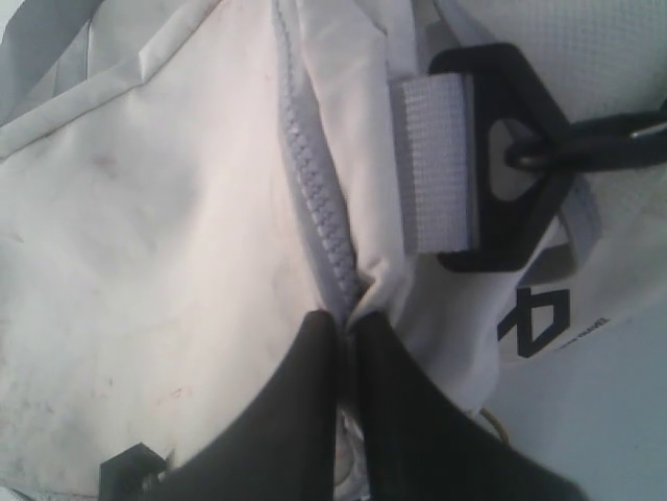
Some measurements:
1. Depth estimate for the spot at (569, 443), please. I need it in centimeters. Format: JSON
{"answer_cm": 23.0}
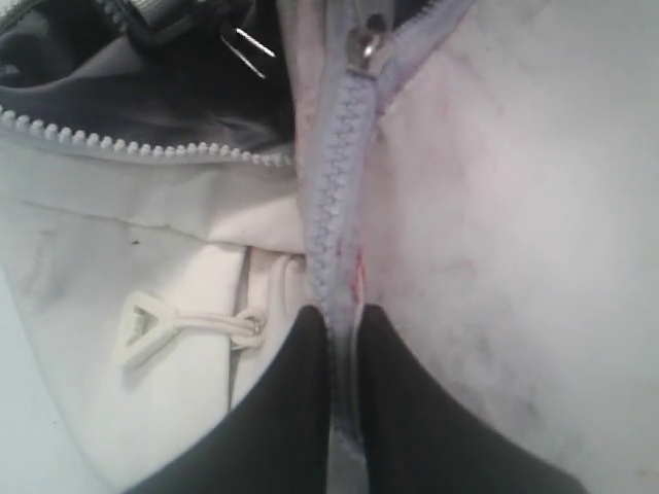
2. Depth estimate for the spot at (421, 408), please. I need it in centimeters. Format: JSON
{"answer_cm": 7.6}
